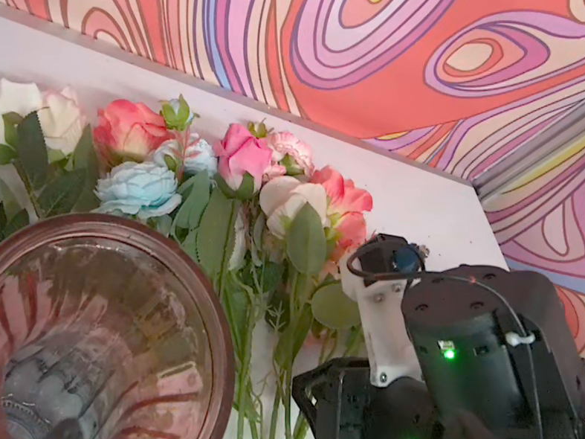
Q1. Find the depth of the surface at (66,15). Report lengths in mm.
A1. Approximately 523 mm.

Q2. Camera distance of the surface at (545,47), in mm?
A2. It's about 718 mm away.

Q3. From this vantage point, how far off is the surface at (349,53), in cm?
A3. The depth is 65.7 cm.

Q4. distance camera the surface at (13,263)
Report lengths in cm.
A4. Roughly 16.4 cm.

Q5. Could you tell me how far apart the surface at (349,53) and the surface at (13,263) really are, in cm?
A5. approx 56.6 cm

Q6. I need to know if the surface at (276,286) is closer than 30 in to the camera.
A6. Yes.

